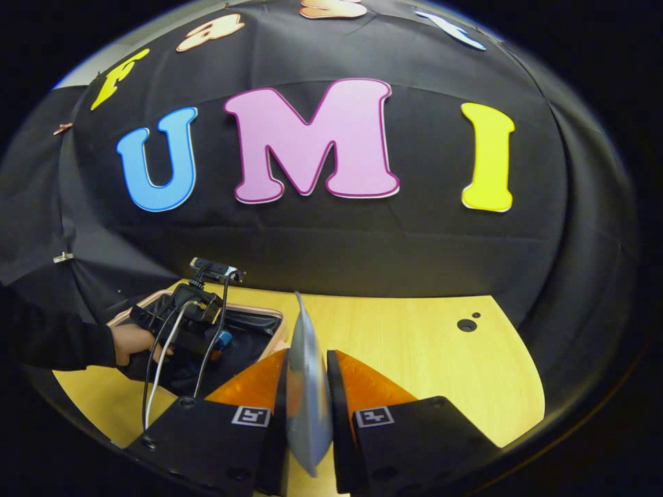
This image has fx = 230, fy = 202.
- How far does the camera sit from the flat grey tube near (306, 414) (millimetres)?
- Estimated at 65 millimetres.
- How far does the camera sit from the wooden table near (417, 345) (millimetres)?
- Estimated at 427 millimetres.
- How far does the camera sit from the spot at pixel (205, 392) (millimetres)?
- Estimated at 282 millimetres.
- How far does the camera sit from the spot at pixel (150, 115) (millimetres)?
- Estimated at 341 millimetres.
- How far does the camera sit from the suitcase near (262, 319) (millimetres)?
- Estimated at 464 millimetres.
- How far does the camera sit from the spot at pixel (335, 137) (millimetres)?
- Estimated at 393 millimetres.
